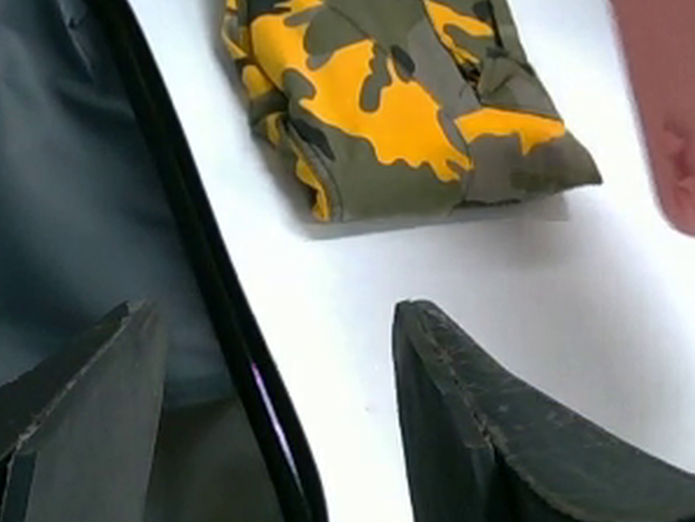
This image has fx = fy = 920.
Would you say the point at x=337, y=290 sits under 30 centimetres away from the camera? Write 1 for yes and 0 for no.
0
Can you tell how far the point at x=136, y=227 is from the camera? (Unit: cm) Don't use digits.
Forty-three centimetres
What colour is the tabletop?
White
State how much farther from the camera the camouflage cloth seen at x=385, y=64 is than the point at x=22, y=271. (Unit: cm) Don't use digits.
Twenty-three centimetres
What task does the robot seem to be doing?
Handling or folding fabric
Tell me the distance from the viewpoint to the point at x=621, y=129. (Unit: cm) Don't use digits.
Eighty-four centimetres
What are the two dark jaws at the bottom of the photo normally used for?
Gripping and picking up objects
